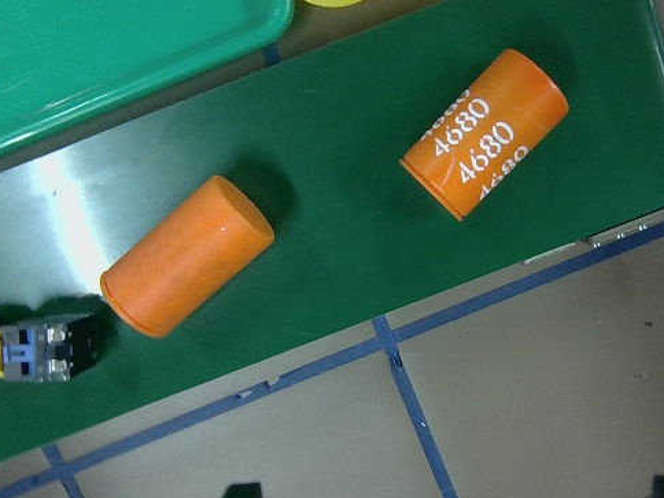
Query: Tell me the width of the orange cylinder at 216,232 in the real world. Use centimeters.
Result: Roughly 4.4 cm
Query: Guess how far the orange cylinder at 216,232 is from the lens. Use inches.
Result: Roughly 12.8 in
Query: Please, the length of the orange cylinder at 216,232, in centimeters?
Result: Roughly 8.8 cm
